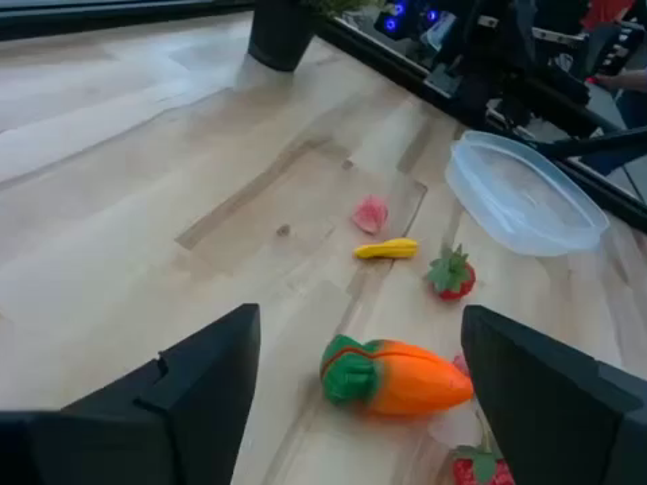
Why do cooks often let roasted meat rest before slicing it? Resting helps the meat hold on to more of its juices when it is cut.
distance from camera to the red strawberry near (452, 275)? 333 mm.
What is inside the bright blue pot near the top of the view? The pot is black, not blue.
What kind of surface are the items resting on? They are resting on a light-coloured wooden tabletop.
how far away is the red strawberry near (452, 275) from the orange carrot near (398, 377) 130 mm.
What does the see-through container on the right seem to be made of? It seems to be made of clear plastic.
